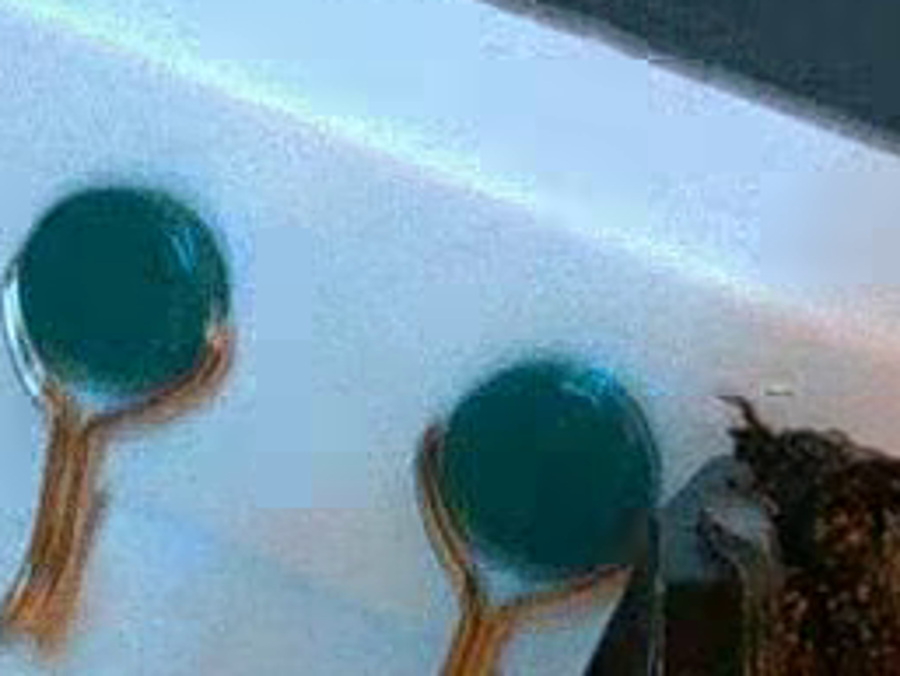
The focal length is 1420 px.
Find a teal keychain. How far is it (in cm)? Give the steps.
Pixel: (113, 288)
Endpoints: (23, 639), (153, 195)
Apparent span = √((153 − 23)² + (639 − 195)²) = 463 px
True span ≈ 4.5 cm
Depth = focal length × true span / apparent span = 1420 × 4.5 / 463 = 13.8 cm
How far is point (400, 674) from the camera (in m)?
0.129
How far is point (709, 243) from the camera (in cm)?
12.3
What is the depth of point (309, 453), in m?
0.129
